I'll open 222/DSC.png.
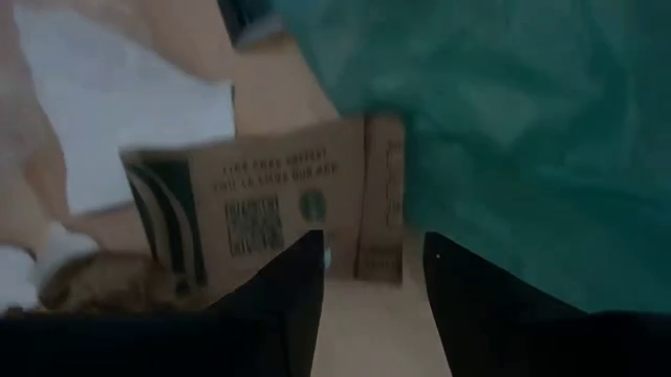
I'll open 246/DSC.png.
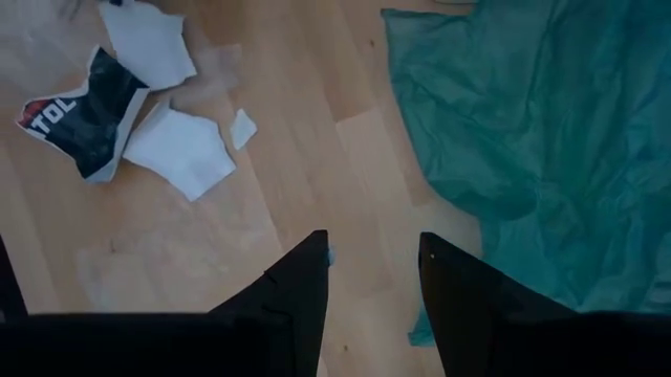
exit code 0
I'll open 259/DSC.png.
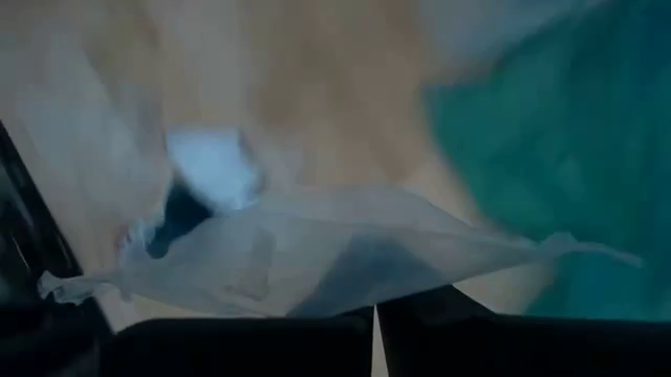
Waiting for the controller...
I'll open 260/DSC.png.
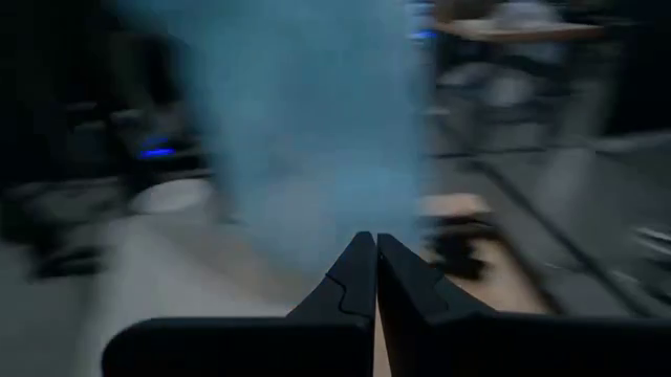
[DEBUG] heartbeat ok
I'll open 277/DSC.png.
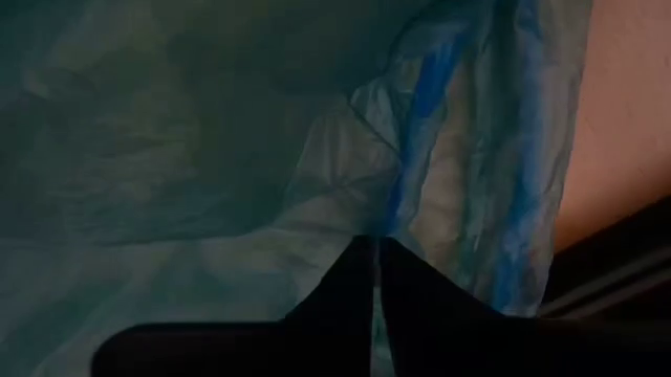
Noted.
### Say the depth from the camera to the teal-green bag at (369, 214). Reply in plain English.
Somewhere near 14.1 cm.

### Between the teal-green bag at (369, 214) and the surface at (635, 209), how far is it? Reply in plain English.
About 11.7 cm, straight-line.

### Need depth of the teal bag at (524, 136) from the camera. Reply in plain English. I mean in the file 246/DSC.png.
Close to 29.7 cm.

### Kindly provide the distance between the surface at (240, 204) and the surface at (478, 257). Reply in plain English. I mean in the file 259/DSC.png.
Roughly 25.4 cm.

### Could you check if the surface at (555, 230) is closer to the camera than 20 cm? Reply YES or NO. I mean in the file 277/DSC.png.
YES.

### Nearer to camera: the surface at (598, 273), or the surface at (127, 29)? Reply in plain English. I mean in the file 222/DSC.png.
The closer one is the surface at (598, 273).

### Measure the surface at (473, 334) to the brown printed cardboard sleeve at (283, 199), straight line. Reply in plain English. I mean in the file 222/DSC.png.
8.4 cm or so.

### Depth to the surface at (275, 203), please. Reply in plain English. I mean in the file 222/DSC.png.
Looks like 13.4 cm.

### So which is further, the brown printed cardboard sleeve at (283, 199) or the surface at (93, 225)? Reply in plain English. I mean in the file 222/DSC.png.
The surface at (93, 225) is further away.

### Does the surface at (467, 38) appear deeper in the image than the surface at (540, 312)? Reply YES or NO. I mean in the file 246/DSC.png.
YES.

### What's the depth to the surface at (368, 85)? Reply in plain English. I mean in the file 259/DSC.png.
It's about 36.3 cm away.

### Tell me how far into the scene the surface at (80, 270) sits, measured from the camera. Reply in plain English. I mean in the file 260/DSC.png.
74.8 cm, roughly.

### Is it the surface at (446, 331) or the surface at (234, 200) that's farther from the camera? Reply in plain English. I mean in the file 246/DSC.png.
I'd go with the surface at (234, 200).

